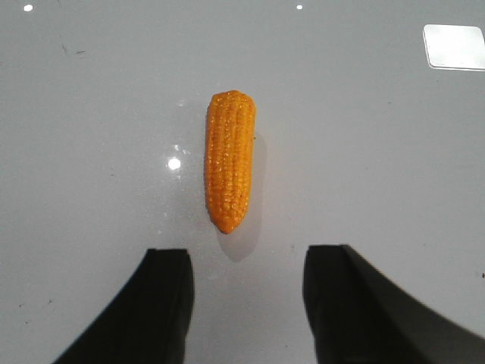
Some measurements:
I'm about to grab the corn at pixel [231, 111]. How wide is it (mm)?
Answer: Approx. 39 millimetres
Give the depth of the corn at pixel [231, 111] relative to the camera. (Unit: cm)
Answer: Approx. 33.6 centimetres
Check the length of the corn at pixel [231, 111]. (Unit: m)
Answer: Approx. 0.132 metres
